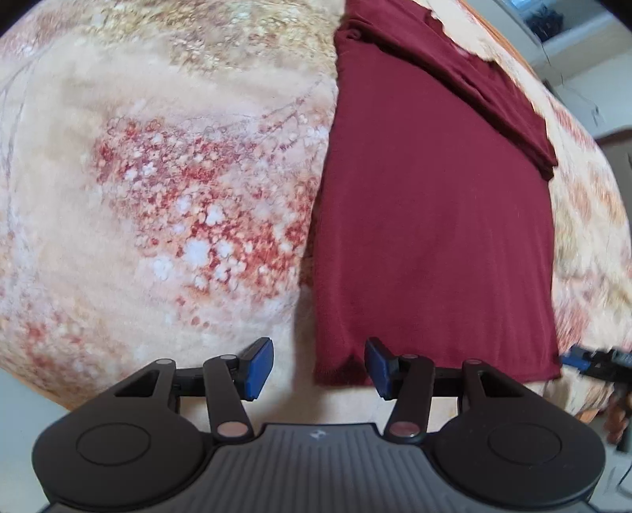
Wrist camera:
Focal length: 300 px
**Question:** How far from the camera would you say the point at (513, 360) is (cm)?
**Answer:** 25.2 centimeters.

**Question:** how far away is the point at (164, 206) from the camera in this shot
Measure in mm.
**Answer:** 141 millimeters.

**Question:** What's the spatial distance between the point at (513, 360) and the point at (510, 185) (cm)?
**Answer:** 21.6 centimeters.

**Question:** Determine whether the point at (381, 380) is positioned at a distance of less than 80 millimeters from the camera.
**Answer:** No.

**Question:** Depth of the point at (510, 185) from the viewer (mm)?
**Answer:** 308 millimeters.

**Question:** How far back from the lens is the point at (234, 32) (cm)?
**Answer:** 16.9 centimeters.

